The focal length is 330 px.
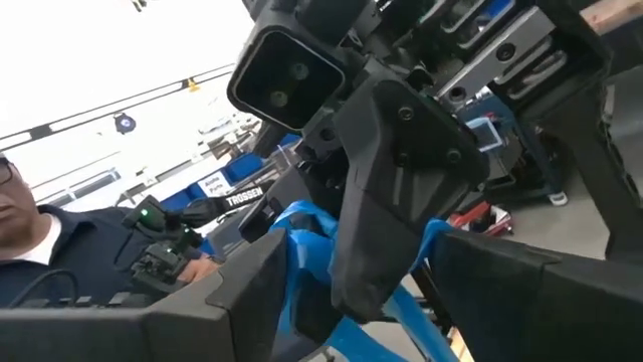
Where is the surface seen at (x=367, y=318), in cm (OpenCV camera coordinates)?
(1.3, 4.0, 9.6)

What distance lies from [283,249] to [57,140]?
10.477 ft

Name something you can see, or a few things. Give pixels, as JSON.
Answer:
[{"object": "person", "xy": [30, 252]}]

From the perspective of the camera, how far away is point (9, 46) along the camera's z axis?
237.4 centimetres

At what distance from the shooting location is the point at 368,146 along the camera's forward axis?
4.40 inches

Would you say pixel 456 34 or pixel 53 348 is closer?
pixel 53 348

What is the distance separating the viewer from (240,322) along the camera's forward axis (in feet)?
0.222

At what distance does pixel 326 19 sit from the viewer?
0.122m

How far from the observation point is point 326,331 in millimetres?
106

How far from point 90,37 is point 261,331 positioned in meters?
3.528

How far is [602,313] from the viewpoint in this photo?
50 mm

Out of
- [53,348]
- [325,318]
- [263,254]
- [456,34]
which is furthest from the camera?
[456,34]

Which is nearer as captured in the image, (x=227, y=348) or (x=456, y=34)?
(x=227, y=348)

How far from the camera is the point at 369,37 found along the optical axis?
0.451 feet

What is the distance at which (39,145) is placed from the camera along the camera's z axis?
2.428m

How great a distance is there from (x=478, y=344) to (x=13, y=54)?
3.430m

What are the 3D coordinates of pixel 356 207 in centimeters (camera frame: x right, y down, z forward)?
(1.1, 0.8, 10.4)

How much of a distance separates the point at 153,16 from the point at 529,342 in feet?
12.419
